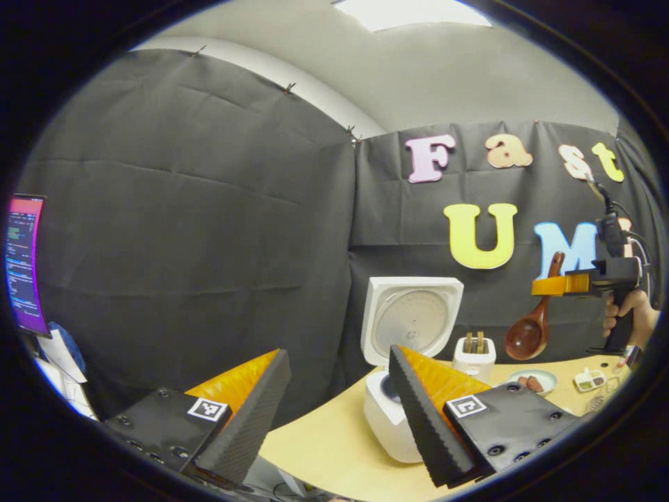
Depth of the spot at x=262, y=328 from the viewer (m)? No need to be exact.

0.82 m

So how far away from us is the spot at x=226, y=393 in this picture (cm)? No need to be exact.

8 cm

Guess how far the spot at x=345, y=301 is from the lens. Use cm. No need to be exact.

123 cm

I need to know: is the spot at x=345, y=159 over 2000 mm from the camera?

no

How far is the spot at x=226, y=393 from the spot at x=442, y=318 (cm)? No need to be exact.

57 cm

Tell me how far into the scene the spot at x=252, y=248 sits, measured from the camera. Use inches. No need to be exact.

32 in

